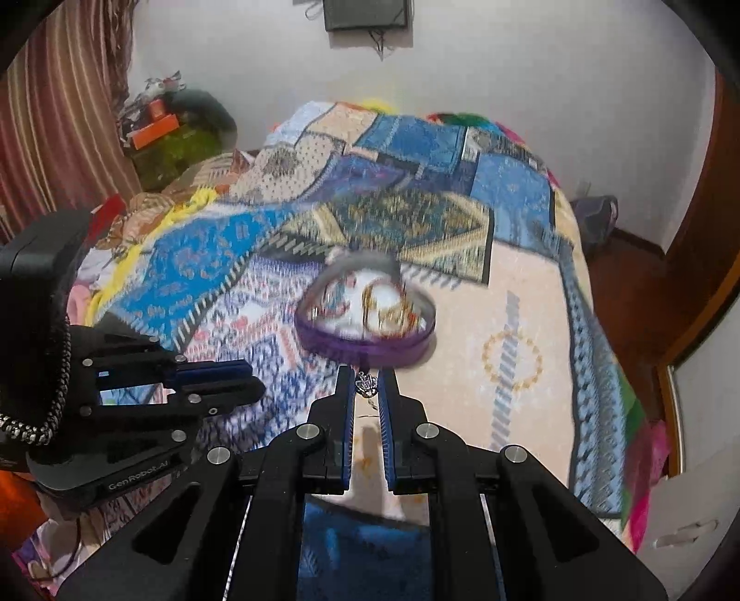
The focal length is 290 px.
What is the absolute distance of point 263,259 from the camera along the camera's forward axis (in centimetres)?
29.9

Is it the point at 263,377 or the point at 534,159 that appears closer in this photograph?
the point at 263,377

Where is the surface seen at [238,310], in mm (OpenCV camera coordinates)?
(-116, 4, 257)

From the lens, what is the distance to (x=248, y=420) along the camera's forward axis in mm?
176

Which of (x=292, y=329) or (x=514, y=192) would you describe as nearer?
(x=292, y=329)

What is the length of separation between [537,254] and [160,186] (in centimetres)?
187.0

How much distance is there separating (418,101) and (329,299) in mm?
1414

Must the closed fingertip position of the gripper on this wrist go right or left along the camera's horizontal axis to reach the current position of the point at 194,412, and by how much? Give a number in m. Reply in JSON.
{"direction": "left", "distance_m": 0.081}

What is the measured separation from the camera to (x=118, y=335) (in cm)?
13.1

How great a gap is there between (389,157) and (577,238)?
47.9 centimetres

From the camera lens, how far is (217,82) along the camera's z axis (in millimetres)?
1197

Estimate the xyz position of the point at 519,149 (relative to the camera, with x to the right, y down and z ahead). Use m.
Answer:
(0.417, -0.408, 0.579)

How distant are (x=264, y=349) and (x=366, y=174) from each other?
469 millimetres

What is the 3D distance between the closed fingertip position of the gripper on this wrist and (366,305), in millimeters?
94

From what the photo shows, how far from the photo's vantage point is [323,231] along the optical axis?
312 mm

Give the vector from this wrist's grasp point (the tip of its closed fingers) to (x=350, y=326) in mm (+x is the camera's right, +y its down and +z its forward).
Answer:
(-7, -22, 69)

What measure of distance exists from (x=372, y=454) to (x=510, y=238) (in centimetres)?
28.4

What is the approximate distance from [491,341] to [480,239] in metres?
0.140

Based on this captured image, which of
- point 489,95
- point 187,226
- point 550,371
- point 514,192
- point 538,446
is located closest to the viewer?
point 538,446

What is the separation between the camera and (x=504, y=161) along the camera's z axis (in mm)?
567

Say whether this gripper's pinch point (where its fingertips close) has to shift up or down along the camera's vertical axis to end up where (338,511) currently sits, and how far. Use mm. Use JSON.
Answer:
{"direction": "down", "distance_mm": 74}

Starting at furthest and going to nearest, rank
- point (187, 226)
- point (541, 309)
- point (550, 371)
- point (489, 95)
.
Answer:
1. point (489, 95)
2. point (187, 226)
3. point (541, 309)
4. point (550, 371)

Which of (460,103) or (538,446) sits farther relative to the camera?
(460,103)

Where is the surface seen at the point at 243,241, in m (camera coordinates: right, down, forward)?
(-0.151, -0.084, 0.345)

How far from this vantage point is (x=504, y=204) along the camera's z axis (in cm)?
52.6

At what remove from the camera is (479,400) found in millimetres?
180

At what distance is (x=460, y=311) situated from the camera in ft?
0.781
